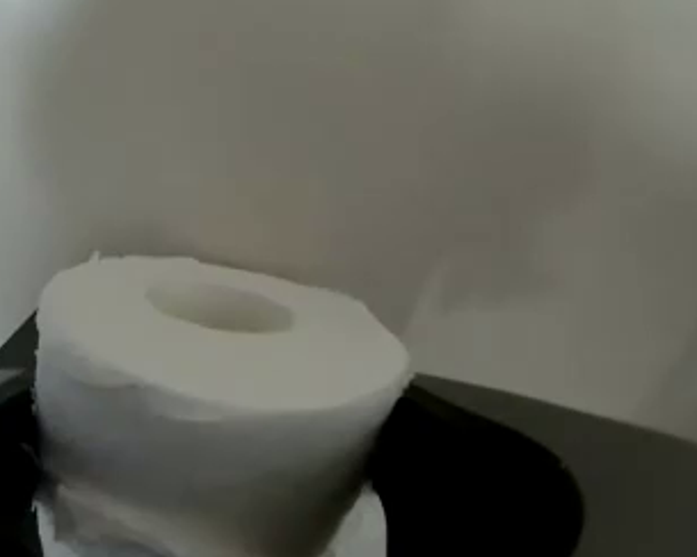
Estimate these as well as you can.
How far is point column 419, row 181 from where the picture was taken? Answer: 12.5 centimetres
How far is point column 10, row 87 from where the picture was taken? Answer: 7.4 centimetres
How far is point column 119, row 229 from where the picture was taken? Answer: 11.6 centimetres
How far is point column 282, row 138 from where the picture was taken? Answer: 10.8 centimetres
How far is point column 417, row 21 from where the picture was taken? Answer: 9.5 centimetres
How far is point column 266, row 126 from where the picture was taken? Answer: 10.5 centimetres
